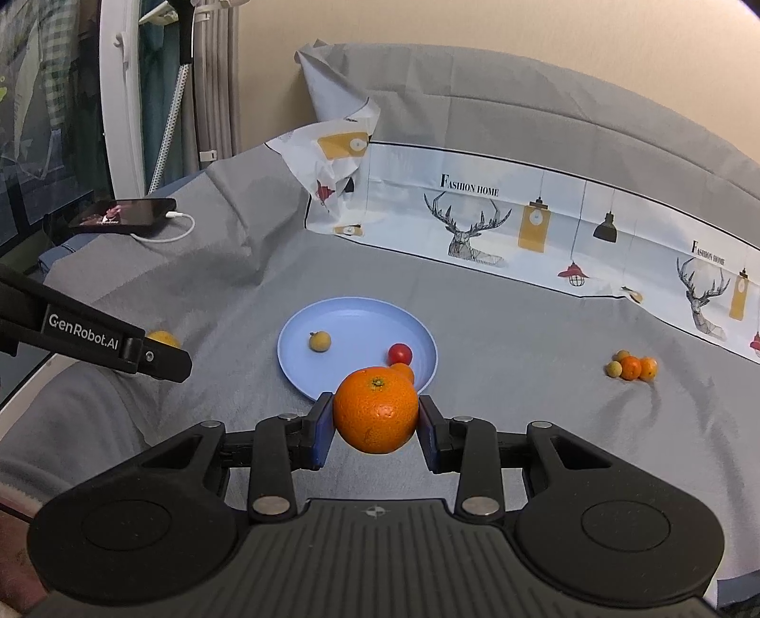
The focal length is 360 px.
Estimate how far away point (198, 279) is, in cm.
41.3
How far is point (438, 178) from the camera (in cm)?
71.0
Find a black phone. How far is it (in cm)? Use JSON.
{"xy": [143, 217], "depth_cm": 35.1}
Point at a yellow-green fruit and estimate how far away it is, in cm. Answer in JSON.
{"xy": [320, 342], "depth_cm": 43.1}
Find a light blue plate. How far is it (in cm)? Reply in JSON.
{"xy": [362, 327], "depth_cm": 47.9}
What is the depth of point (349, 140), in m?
0.676
